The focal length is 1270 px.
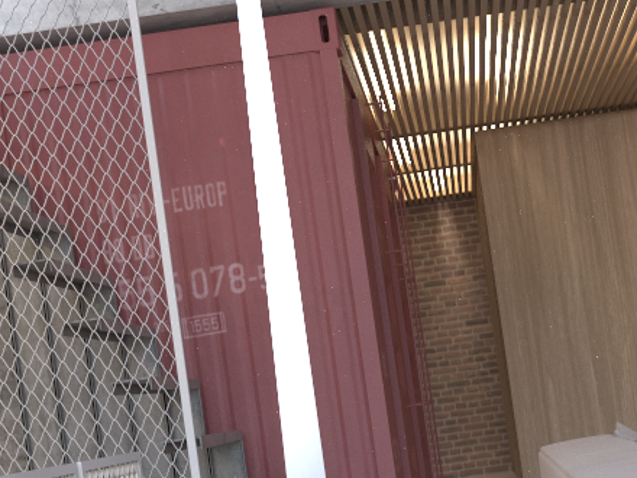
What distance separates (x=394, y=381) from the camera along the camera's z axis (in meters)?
7.72

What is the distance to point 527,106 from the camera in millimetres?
10176

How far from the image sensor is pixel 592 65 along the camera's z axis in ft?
29.9

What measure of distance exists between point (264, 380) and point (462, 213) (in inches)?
318

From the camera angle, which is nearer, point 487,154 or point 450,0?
point 450,0

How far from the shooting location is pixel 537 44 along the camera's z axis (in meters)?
8.38

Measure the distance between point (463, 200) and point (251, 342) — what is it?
8.07 metres

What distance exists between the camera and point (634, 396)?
10190 mm

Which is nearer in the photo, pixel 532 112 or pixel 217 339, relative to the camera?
pixel 217 339

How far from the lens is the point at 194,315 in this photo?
22.5 feet

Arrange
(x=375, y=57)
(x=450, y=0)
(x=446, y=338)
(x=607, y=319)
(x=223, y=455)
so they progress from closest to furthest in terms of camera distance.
(x=223, y=455) → (x=450, y=0) → (x=375, y=57) → (x=607, y=319) → (x=446, y=338)

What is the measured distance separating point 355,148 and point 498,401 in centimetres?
722

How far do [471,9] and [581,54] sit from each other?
1.65 m

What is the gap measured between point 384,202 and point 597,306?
205 centimetres

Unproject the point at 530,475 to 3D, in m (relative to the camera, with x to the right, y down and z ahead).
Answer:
(1.74, 1.94, 10.22)

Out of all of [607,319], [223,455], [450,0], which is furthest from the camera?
[607,319]

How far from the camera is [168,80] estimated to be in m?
7.03

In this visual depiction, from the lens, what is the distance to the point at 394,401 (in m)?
7.71

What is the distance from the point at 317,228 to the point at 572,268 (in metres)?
4.13

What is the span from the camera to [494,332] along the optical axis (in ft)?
46.3

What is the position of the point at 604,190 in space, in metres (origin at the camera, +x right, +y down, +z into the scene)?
(2.37, -0.41, 10.42)

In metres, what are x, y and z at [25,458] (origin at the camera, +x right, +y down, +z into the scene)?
(-1.52, 1.15, 6.76)

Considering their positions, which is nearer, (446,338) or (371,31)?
(371,31)
